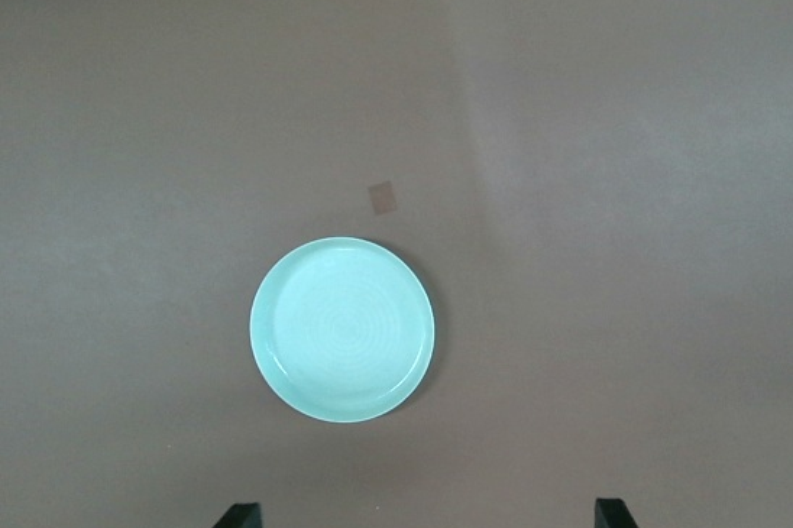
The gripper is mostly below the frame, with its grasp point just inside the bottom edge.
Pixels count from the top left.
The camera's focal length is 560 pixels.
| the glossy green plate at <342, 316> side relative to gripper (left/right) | left |
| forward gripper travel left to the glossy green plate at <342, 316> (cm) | 40.5 |
